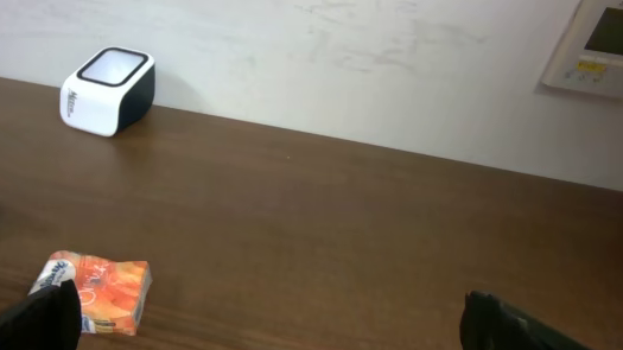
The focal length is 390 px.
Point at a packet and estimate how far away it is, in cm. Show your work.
Pixel: (113, 282)
Opposite edges: (84, 332), (94, 256)
Apparent span = √((94 - 84)² + (332 - 256)²) = 77 px
True span ≈ 5.4 cm
Distance from the camera = focal length · true span / apparent span = 390 · 5.4 / 77 = 27.4 cm
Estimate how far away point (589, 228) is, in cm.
49.1
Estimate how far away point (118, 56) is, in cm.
55.5
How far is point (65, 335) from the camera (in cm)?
9.6
